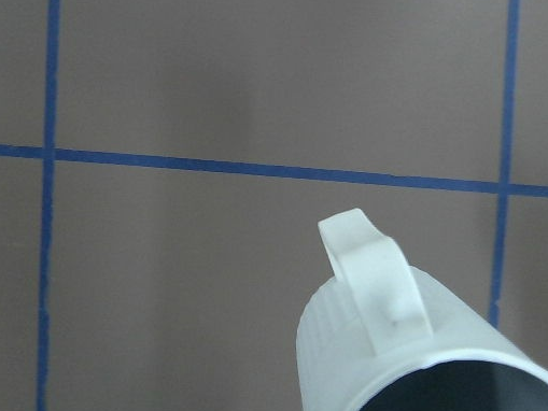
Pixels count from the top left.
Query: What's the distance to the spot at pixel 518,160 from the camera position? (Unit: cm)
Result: ~43.9 cm.
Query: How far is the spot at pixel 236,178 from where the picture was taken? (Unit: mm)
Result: ~439 mm.
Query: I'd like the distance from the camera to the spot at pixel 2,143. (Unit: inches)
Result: ~17.2 in.
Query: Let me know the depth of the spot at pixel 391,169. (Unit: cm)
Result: ~43.9 cm.
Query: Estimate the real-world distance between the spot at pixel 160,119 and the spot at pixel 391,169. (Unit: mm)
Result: ~206 mm.
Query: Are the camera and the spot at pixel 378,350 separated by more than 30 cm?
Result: No.
